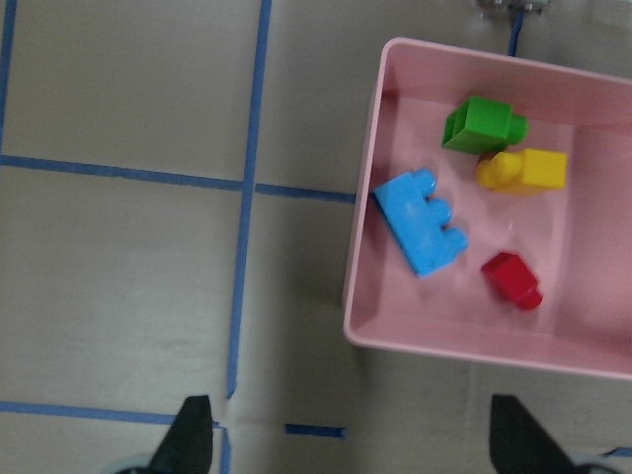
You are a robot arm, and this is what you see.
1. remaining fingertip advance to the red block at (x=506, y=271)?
10.5 in.
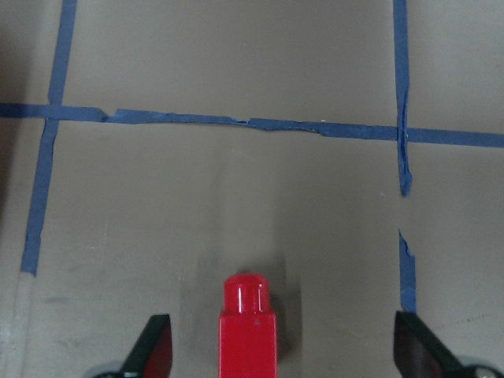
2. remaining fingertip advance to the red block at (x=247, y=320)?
1.5 in.
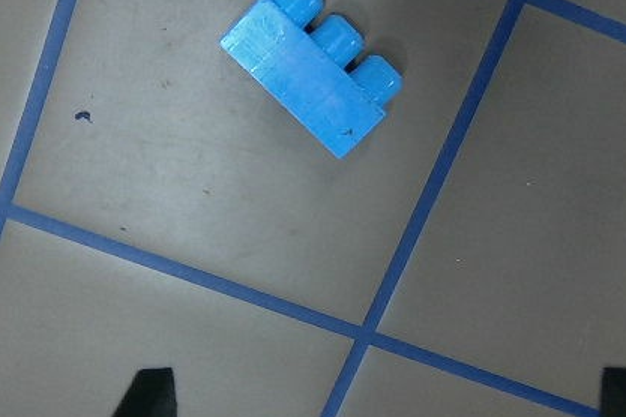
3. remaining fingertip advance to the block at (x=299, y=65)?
9.2 in.
